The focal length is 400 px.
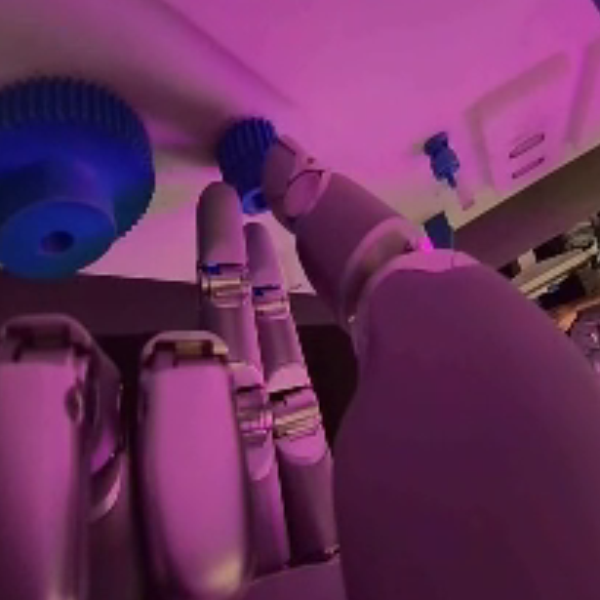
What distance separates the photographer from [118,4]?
74 mm

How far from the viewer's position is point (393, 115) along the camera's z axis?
0.483 feet

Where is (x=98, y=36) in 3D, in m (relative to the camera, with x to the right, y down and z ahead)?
(-0.047, -0.048, 0.079)

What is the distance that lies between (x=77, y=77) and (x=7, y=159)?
23 millimetres

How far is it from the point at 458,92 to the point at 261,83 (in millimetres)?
83

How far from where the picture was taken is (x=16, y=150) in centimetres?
8.2

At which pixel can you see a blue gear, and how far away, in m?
(51,174), 0.087 m

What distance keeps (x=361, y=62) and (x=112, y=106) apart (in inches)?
2.87

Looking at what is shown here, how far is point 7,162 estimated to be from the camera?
0.272 ft

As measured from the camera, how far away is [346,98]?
0.129 meters

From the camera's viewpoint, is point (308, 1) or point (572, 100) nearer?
point (308, 1)

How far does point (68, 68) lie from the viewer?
8.2cm

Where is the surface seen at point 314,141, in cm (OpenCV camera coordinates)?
(0.5, -4.8, 14.7)

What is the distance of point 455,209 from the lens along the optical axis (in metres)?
0.272

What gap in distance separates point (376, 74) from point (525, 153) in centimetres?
14.1

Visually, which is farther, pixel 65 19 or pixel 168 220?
pixel 168 220

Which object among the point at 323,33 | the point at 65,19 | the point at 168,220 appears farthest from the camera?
the point at 168,220

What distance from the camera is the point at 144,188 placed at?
0.367 feet
